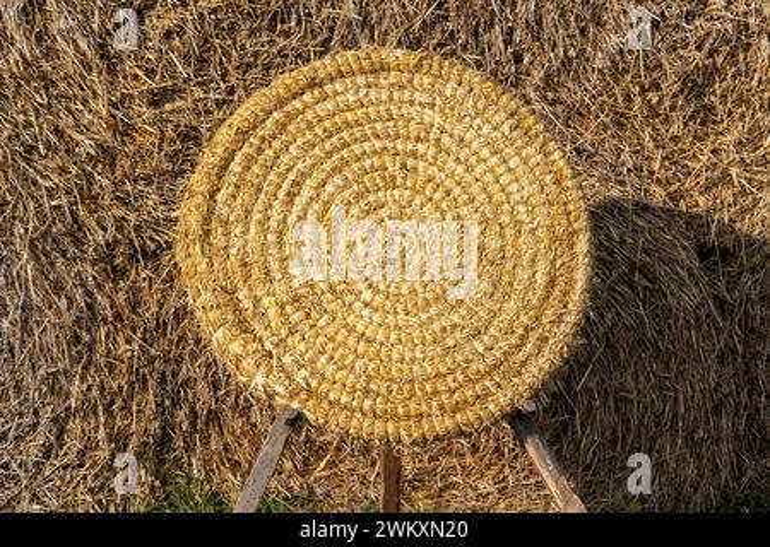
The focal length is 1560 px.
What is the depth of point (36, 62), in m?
4.398
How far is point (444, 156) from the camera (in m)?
3.747
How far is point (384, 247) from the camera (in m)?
3.710
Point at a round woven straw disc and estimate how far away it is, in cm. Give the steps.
Location: (387, 183)
Edges: (199, 166), (575, 323)
Size in pixels = sqrt((575 - 199)^2 + (323 - 166)^2) = 407 px
True size ≈ 97.1 cm
Depth = focal length * true size / size in pixels = 1560 * 97.1 / 407 = 372.2 cm
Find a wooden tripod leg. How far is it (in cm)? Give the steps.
Location: (266, 462)
Edges: (242, 511), (291, 409)
Size in pixels = sqrt((291 - 242)^2 + (511 - 409)^2) = 113 px
True size ≈ 27.1 cm
Depth = focal length * true size / size in pixels = 1560 * 27.1 / 113 = 374.1 cm
